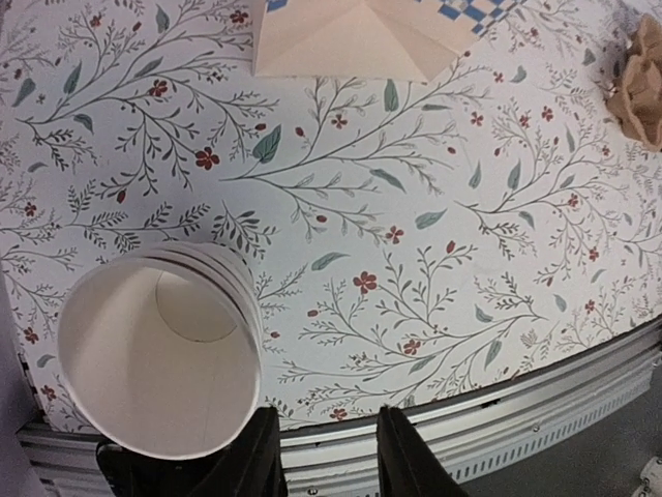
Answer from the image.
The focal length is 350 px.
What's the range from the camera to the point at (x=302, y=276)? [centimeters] The point at (x=302, y=276) is at a depth of 28.3 cm.
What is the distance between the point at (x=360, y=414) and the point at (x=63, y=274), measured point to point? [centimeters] The estimated distance from the point at (x=63, y=274) to the point at (x=360, y=414) is 30.3 cm.
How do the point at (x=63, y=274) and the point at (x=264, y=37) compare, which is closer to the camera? The nearer to the camera, of the point at (x=63, y=274) and the point at (x=264, y=37), is the point at (x=264, y=37).
